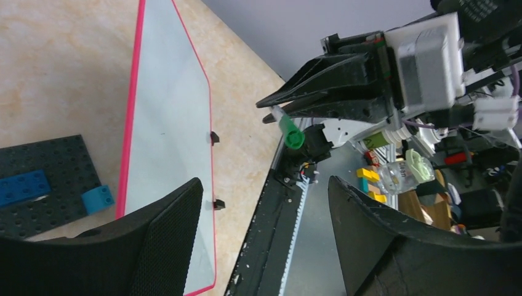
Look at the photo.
Measuring x from the photo's centre, increasing to the right, is the blue brick at (26, 186)'s horizontal error negative or positive?

Negative

To keep the blue brick at (26, 186) in the shot while discarding one half, right or left, which half goes?

Right

